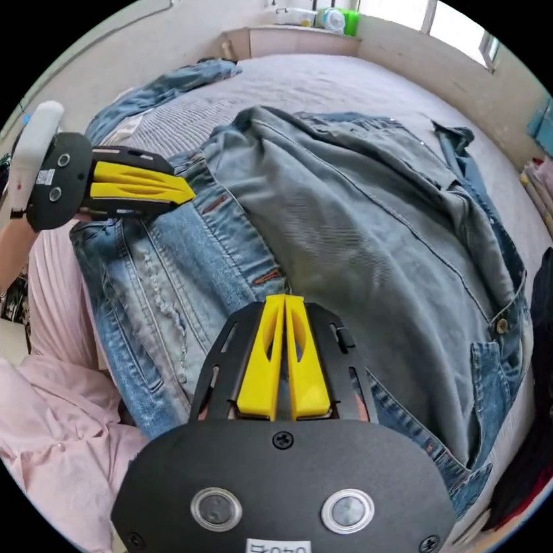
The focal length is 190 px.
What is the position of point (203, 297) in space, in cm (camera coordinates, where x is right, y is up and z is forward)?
(-6.4, -1.8, 15.5)

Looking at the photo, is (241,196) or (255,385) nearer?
(255,385)

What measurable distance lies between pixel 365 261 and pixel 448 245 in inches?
6.71

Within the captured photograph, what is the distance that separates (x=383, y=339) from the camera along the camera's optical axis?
0.139 m

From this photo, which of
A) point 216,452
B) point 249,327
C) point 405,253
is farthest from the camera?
point 405,253

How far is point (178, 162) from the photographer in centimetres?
22.4

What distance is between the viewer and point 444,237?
0.623ft

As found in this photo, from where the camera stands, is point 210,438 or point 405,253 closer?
point 210,438

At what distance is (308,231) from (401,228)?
122mm

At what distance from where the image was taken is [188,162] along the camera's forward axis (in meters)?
0.218

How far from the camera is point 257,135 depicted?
23.6cm

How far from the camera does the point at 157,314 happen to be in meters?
0.155

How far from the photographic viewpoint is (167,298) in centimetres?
15.8

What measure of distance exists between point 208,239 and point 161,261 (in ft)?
0.177

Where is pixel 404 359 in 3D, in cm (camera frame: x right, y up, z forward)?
(11.4, -7.1, 12.9)

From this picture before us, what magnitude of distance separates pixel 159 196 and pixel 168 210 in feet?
0.070

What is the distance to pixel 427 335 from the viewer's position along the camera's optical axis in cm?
12.1

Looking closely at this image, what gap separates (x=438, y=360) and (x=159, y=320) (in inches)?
10.24

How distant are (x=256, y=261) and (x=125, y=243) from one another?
16.7 centimetres

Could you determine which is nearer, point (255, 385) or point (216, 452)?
point (216, 452)

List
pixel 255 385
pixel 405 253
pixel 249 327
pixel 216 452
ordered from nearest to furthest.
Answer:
pixel 216 452 → pixel 255 385 → pixel 249 327 → pixel 405 253

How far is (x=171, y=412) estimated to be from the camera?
4.92 inches

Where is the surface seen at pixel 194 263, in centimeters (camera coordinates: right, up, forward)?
(-7.7, 1.3, 16.4)
